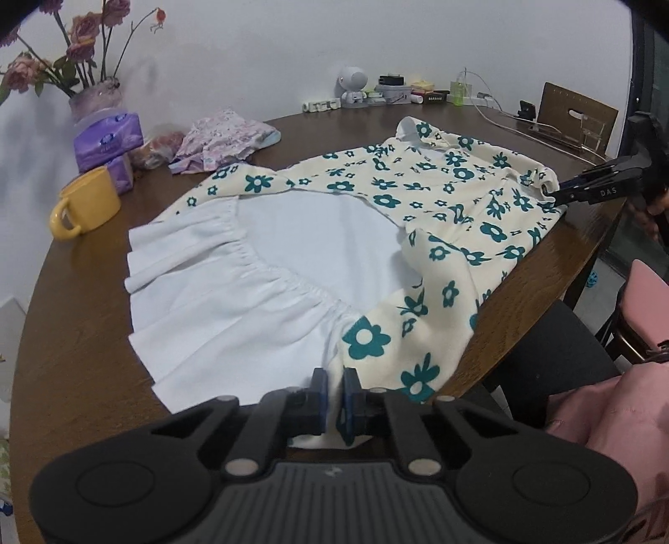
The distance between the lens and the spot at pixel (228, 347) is 7.1 inches.
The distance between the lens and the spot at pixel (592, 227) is 11.8 inches.
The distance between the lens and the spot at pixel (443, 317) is 6.8 inches.
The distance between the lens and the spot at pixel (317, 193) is 13.8 inches.
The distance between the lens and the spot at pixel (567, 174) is 17.2 inches.
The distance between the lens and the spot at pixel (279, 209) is 13.0 inches.
